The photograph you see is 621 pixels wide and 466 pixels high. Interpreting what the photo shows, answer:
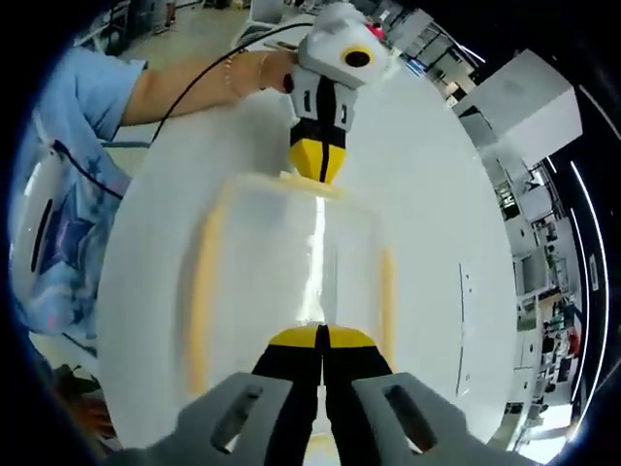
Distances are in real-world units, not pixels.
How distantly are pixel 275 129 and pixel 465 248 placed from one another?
461 mm

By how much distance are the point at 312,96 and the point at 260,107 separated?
5.93 inches

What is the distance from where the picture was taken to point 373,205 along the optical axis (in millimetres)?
294

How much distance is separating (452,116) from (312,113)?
121.0 cm

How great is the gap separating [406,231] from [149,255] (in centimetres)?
34.5

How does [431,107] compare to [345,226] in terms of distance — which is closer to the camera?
[345,226]

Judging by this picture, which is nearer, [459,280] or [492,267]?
[459,280]

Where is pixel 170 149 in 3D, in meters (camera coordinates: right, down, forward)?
(-0.189, -0.107, 0.188)

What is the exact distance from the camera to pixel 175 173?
0.184 m

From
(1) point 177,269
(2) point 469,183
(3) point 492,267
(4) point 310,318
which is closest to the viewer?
(1) point 177,269

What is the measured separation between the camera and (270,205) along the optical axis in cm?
22.5

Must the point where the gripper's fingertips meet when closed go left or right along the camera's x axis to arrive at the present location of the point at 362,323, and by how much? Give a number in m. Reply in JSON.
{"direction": "right", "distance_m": 0.037}

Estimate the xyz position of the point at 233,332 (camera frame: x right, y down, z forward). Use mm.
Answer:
(-83, 91, 165)

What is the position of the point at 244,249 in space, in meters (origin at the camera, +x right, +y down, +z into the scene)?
(-0.078, 0.014, 0.196)

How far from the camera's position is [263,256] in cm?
20.3

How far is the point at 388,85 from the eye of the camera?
552 mm

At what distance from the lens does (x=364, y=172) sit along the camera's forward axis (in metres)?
0.312

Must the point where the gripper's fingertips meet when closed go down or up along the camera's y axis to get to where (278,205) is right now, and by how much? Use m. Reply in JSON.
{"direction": "up", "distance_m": 0.090}

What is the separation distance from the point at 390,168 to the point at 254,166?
0.241 metres

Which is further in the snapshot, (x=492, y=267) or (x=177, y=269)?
(x=492, y=267)

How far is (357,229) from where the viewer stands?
26.7 cm

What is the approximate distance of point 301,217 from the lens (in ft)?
0.774

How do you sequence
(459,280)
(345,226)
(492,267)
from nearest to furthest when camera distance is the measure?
(345,226), (459,280), (492,267)

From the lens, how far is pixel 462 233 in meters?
0.407

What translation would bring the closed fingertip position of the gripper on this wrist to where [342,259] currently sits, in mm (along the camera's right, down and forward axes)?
(13, -27, 114)

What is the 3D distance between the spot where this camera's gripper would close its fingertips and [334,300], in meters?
0.094

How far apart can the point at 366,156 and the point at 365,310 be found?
0.804 feet
